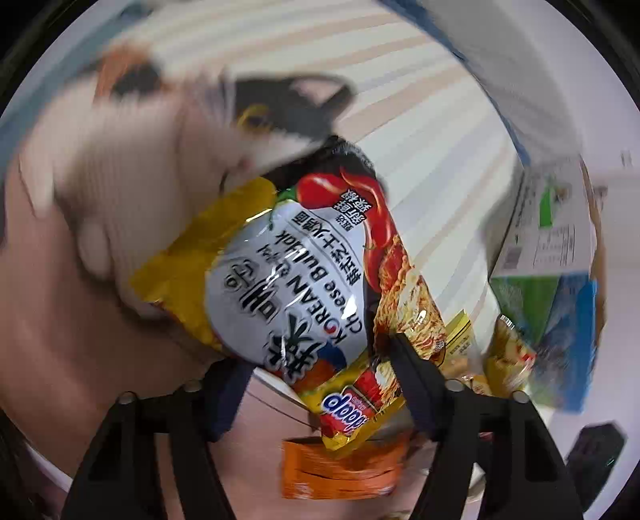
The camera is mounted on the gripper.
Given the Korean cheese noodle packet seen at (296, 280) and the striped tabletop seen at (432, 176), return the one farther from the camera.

Between the Korean cheese noodle packet seen at (296, 280) and the striped tabletop seen at (432, 176), the one lying at greater depth is the striped tabletop.

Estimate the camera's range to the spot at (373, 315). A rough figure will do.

The estimated depth of the spot at (373, 315) from the camera is 10cm.

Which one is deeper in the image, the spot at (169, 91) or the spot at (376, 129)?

Of the spot at (376, 129) and the spot at (169, 91), the one sitting further away is the spot at (376, 129).

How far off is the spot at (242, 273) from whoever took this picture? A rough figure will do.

From where the picture was taken, the spot at (242, 273) is about 8cm away.

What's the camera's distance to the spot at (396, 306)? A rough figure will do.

The range from the camera to the spot at (396, 306) is 11cm.

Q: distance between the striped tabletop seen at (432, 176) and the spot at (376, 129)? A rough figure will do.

The estimated distance from the spot at (376, 129) to the striped tabletop seen at (432, 176) is 5cm.

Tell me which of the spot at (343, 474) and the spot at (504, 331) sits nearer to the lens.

Comparing the spot at (343, 474) with the spot at (504, 331), the nearer to the camera is the spot at (343, 474).

